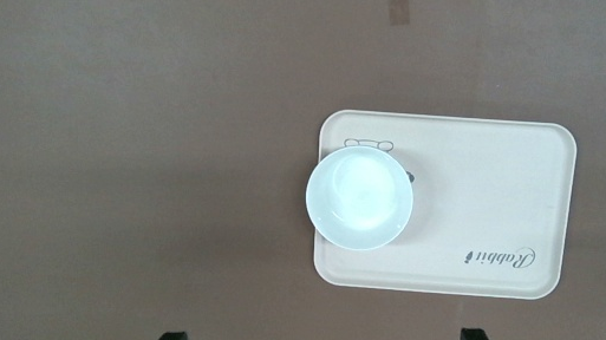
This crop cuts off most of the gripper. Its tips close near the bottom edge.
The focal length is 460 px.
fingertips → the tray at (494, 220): 17.2 inches
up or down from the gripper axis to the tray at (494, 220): down
